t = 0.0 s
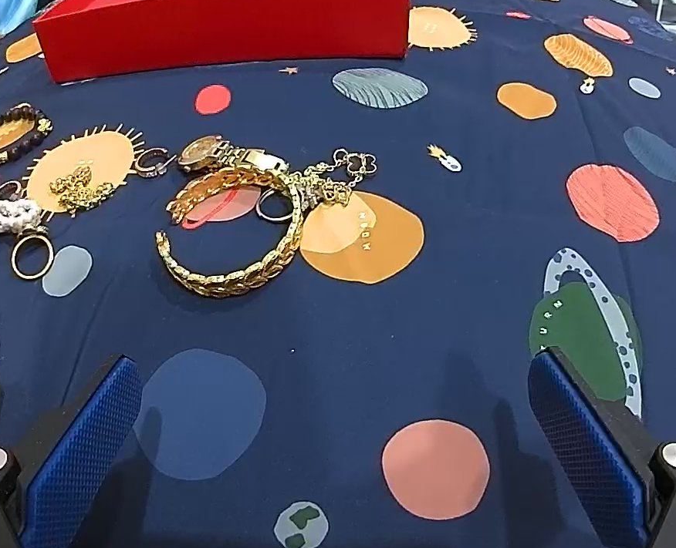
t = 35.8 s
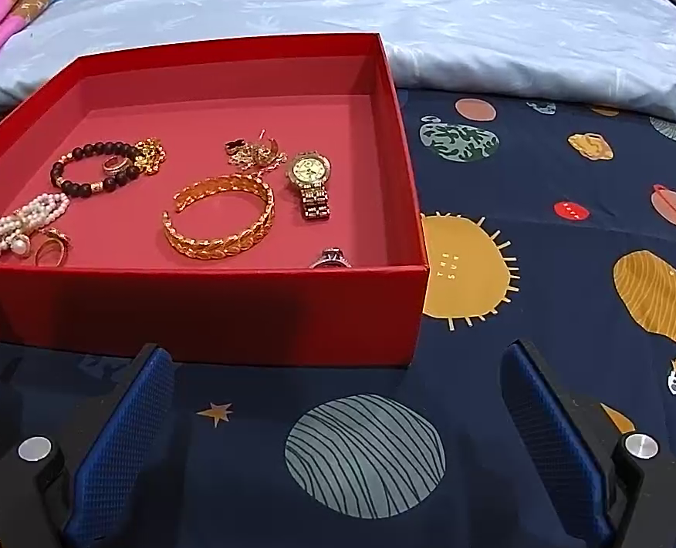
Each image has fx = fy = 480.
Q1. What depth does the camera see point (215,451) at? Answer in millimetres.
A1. About 144 millimeters from the camera.

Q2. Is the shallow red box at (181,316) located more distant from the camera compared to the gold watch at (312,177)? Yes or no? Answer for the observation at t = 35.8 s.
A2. No

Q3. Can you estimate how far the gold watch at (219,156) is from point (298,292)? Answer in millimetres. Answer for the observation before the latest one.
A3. Close to 76 millimeters.

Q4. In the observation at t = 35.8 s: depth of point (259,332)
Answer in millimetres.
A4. It's about 155 millimeters away.

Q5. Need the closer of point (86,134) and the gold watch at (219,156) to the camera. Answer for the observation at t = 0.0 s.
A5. The gold watch at (219,156), by the look of it.

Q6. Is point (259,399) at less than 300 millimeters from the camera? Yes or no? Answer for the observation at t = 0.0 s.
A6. Yes

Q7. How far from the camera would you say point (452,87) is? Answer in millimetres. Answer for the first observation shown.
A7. Roughly 240 millimeters.

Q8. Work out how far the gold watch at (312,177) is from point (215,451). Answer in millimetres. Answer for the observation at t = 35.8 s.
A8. 148 millimeters or so.

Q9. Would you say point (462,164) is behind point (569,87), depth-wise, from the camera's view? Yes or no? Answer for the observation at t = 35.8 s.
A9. No

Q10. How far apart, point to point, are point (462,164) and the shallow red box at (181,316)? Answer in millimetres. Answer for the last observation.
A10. Estimated: 187 millimeters.

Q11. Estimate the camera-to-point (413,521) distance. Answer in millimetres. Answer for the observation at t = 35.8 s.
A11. 130 millimeters.

